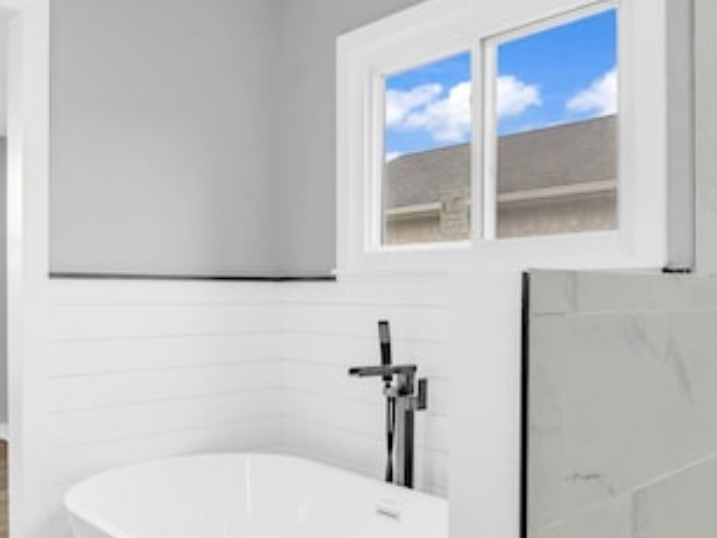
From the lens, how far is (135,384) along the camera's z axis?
8.97 feet

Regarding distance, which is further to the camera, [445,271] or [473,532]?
[445,271]

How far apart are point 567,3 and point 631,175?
2.04 ft

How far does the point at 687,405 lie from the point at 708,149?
72 cm

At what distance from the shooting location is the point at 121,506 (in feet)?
8.01

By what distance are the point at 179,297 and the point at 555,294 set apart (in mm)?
2202

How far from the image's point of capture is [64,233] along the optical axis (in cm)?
261

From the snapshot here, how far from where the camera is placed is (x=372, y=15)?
274 cm

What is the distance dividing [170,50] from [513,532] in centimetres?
254

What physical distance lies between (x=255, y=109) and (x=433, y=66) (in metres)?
0.86

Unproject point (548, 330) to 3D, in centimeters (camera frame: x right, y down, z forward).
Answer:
(25, 8, 88)

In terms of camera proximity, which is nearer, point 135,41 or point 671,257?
point 671,257

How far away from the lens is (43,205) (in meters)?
2.55

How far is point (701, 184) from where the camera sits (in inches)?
64.2

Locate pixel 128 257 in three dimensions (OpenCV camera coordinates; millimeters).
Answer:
(-851, -40, 2753)

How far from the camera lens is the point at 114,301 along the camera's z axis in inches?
106

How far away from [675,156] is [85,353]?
2072 mm

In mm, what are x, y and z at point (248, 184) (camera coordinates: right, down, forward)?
(-459, -360, 3104)

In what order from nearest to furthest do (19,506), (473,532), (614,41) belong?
(473,532), (614,41), (19,506)

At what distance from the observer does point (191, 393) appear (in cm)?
288

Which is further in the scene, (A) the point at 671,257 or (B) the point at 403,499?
(B) the point at 403,499

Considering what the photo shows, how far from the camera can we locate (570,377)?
91cm

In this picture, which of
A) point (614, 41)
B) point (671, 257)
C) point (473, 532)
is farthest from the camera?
point (614, 41)
